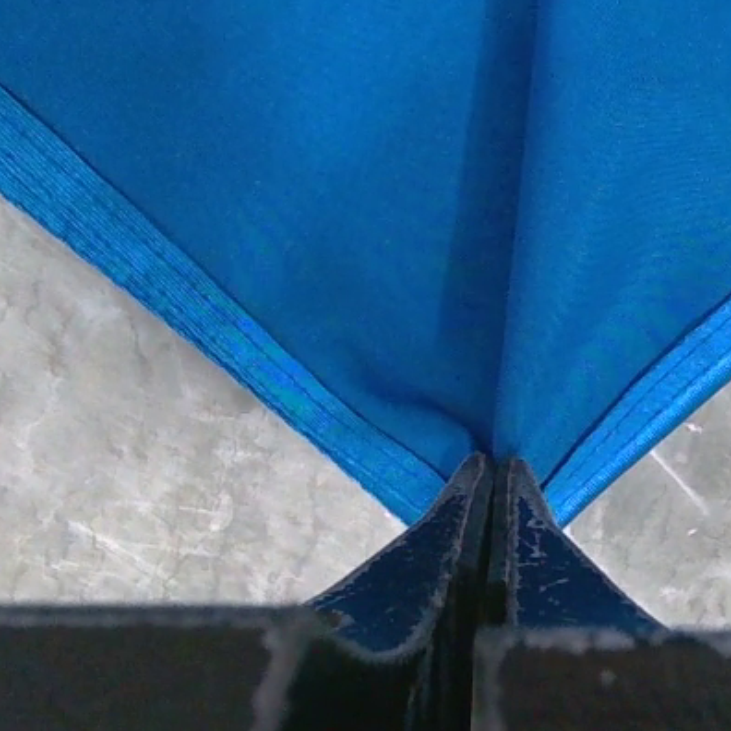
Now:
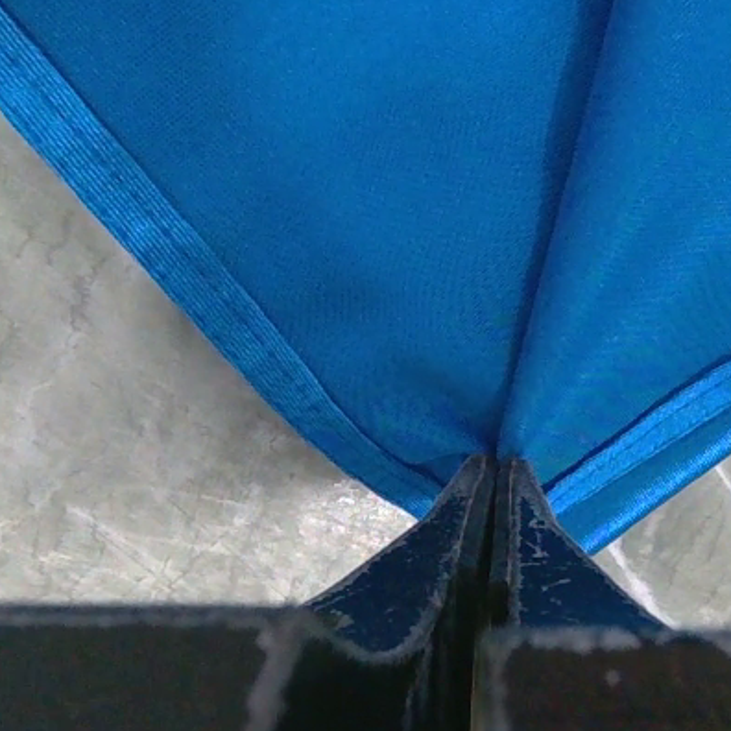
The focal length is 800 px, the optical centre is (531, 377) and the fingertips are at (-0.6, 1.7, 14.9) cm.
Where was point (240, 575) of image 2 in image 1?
[223, 573]
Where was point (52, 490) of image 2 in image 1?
[55, 508]
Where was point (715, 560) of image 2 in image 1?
[668, 541]
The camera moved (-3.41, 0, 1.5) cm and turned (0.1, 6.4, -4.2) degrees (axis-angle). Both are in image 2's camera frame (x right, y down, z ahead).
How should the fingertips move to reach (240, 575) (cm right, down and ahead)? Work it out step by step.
In image 1: (223, 573)
Lens distortion: small
Without the rotation = (223, 573) rotated by (-0.1, -6.4, 4.2) degrees = (101, 557)
Parallax in x = 101 - 240 = -139 px
Pixels from centre = 101 - 531 = -430 px
Depth = (focal length × move right - pixels from centre × move ahead) / parallax = (800 × (-3.41) - (-430) × 1.5) / (-139) = (-2728 - (-645)) / (-139) = -2083 / (-139) = 15.0 cm
Right of the camera = (x - centre x) × depth / focal length = (240 - 531) × 15.0 / 800 = -5.5 cm
Down from the camera = (y - centre y) × depth / focal length = (575 - 377) × 15.0 / 800 = 3.7 cm
From the fingertips = (right, down, depth) - fingertips = (-5.5, 3.7, 15.0) - (-0.6, 1.7, 14.9) = (-4.9, 2.0, 0.1) cm
Between the fingers? maybe
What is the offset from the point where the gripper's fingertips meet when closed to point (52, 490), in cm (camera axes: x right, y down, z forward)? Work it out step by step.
In image 1: (55, 508)
Lens distortion: small
Without the rotation = (55, 508) rotated by (-0.1, -6.4, 4.2) degrees = (-85, 478)
Parallax in x = -85 - 52 = -137 px
Pixels from centre = -85 - 531 = -616 px
Depth = (focal length × move right - pixels from centre × move ahead) / parallax = (800 × (-3.41) - (-616) × 1.5) / (-137) = (-2728 - (-924)) / (-137) = -1804 / (-137) = 13.2 cm
Right of the camera = (x - centre x) × depth / focal length = (52 - 531) × 13.2 / 800 = -7.9 cm
Down from the camera = (y - centre y) × depth / focal length = (490 - 377) × 13.2 / 800 = 1.9 cm
From the fingertips = (right, down, depth) - fingertips = (-7.9, 1.9, 13.2) - (-0.6, 1.7, 14.9) = (-7.3, 0.2, -1.7) cm
Between the fingers? no
